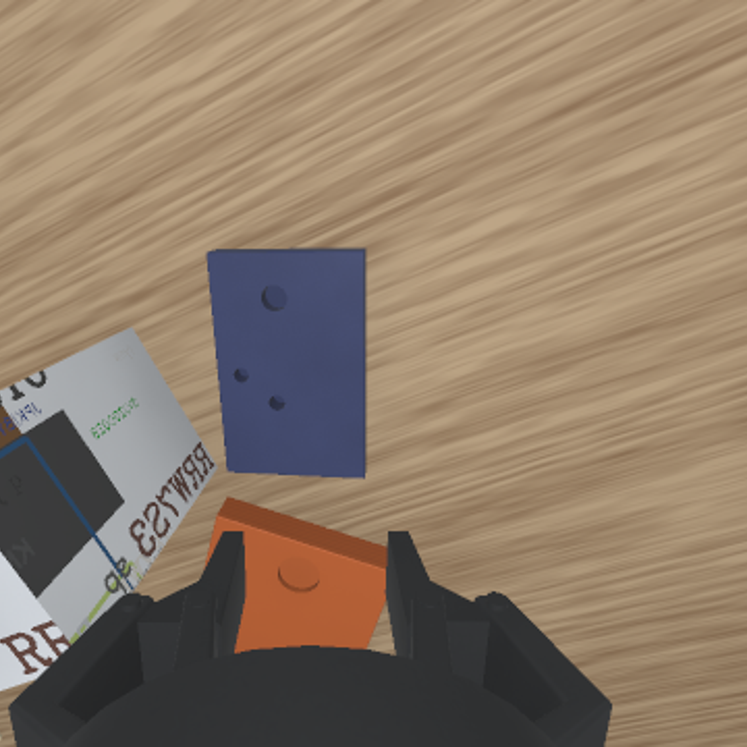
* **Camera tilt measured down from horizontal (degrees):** 71
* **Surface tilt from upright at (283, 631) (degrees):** 90
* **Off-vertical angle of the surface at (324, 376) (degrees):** 90
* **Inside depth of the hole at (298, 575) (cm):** 0.3
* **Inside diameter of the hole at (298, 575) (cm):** 1.9
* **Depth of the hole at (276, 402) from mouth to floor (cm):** 0.8
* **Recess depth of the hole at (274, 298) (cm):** 0.7
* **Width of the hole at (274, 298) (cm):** 1.0
